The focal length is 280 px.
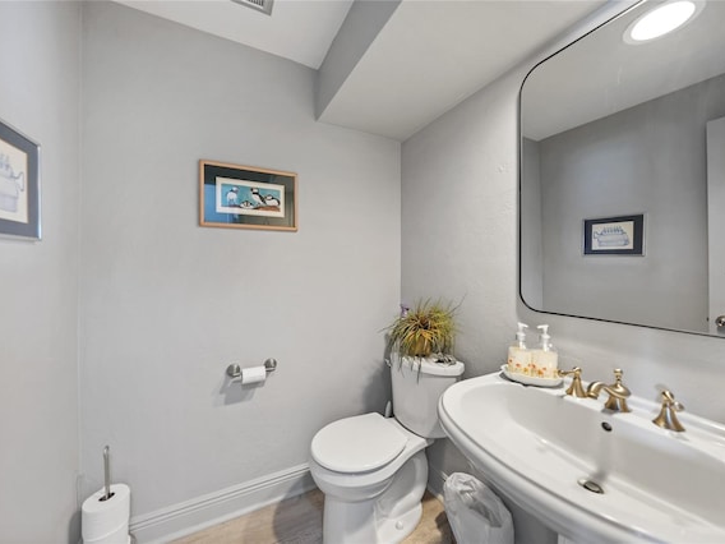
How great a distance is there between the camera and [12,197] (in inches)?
30.1

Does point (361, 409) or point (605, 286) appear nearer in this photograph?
point (605, 286)

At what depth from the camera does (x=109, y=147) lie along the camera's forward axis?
3.94 ft

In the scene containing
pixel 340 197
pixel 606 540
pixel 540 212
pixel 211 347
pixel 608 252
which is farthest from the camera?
pixel 340 197

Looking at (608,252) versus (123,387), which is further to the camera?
(123,387)

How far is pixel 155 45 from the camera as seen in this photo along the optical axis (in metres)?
1.28

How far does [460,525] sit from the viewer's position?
3.80ft

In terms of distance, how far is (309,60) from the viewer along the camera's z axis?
1.58 meters

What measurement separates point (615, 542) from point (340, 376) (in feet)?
4.57

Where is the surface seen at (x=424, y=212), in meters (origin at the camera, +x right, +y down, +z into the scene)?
(0.37, -0.36, 1.71)

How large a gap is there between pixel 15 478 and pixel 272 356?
898mm

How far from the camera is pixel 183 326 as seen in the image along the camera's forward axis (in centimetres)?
134

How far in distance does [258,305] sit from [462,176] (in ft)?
4.13

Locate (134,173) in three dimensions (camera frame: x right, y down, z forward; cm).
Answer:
(-100, -43, 124)

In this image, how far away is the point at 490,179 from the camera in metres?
1.31

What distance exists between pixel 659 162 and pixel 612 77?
35cm

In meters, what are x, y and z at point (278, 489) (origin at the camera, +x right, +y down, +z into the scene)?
(-0.45, 1.18, 1.53)

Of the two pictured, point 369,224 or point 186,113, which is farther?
point 369,224

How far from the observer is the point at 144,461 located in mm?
1273

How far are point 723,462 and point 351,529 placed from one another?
119 cm

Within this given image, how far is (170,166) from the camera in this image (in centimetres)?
131

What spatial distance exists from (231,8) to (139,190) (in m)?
0.91

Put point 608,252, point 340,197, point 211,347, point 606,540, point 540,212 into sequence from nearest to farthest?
point 606,540 → point 608,252 → point 540,212 → point 211,347 → point 340,197
